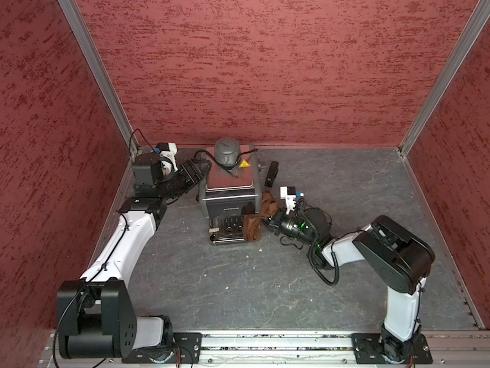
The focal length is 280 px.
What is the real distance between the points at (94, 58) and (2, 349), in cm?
82.6
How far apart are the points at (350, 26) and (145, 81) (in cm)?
71.5
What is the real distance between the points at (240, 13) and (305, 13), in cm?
19.0
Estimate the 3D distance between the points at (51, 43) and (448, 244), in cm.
139.2
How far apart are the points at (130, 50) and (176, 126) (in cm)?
33.6
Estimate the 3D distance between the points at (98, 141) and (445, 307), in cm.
123.5
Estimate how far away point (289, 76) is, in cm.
99.5
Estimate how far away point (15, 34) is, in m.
0.65
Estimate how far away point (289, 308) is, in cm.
82.7
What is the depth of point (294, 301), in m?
0.84
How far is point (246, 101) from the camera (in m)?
1.08
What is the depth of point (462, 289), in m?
0.91
